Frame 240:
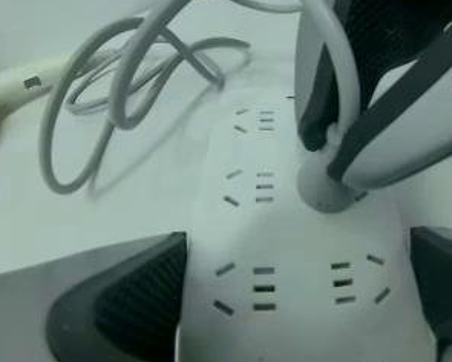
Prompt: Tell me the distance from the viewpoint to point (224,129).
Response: 4.9 inches

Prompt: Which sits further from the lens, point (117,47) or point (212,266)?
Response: point (117,47)

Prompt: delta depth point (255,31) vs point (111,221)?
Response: 4.1 inches

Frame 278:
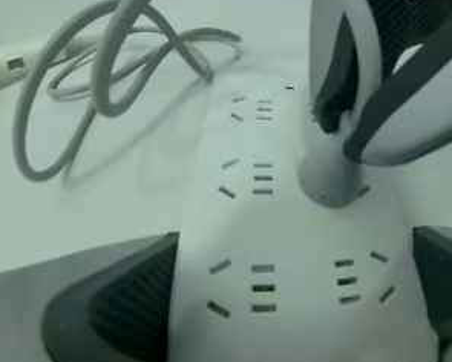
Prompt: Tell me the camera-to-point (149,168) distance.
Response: 5.7 inches

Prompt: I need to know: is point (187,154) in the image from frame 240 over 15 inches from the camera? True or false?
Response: false

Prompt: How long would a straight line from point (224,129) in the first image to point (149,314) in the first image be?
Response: 3.5 inches

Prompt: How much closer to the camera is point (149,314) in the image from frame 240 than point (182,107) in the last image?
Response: 3.5 inches

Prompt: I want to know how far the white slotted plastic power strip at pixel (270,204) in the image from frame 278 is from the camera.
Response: 3.9 inches

